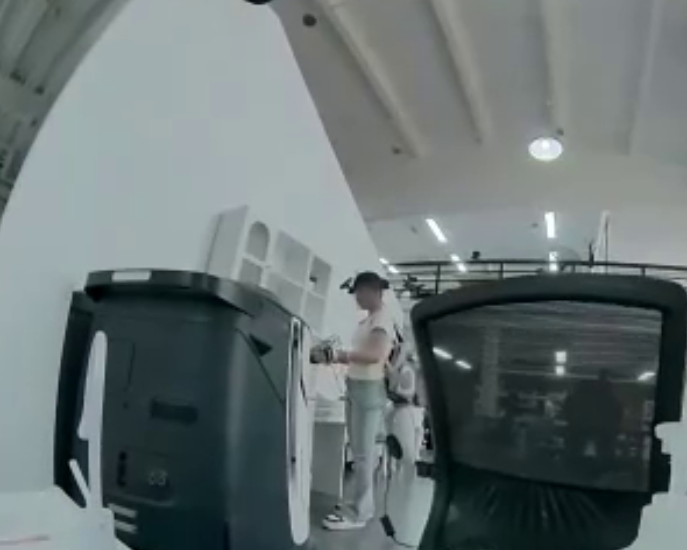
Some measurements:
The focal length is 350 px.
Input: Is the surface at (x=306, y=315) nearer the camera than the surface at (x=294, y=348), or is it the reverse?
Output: The surface at (x=294, y=348)
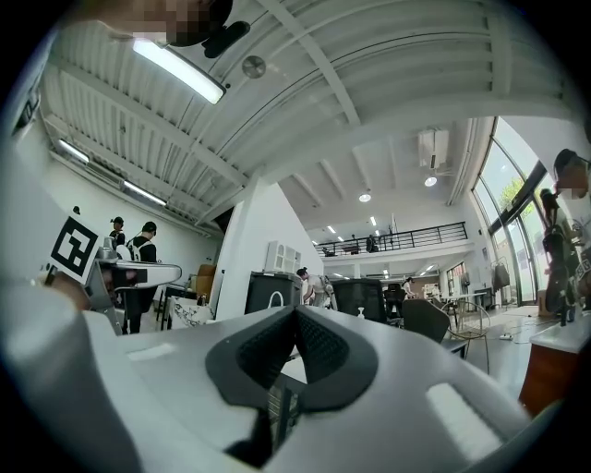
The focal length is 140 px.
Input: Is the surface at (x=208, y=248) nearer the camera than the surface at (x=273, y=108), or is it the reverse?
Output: The surface at (x=273, y=108)
